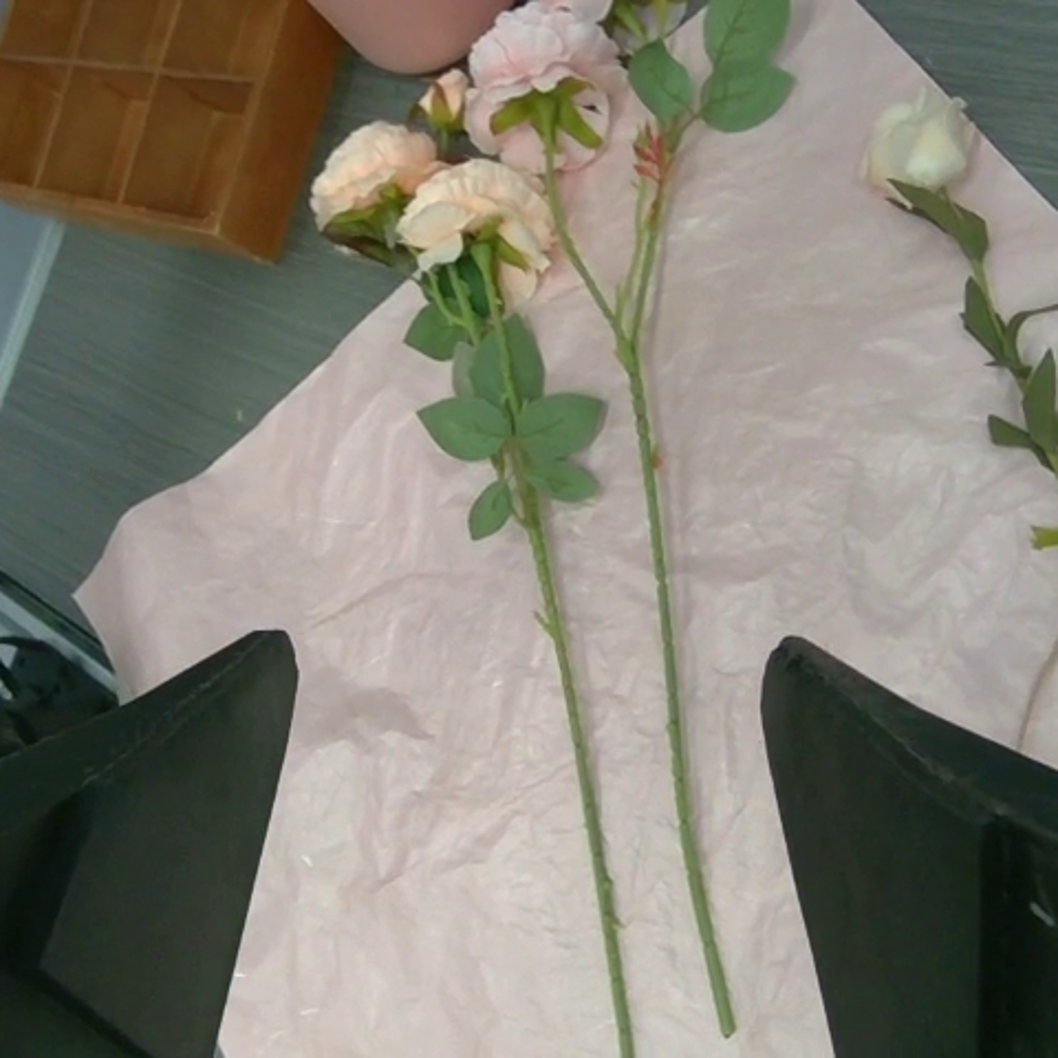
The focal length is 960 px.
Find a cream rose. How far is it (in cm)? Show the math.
Location: (477, 199)
Edges: (415, 198), (550, 252)
Apparent size = √((550 − 415)² + (252 − 198)²) = 145 px
Real size ≈ 6.9 cm
Distance = focal length × real size / apparent size = 960 × 6.9 / 145 = 45.7 cm
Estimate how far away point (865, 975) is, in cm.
10.4
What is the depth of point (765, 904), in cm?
39.3
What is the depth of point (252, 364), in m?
0.566
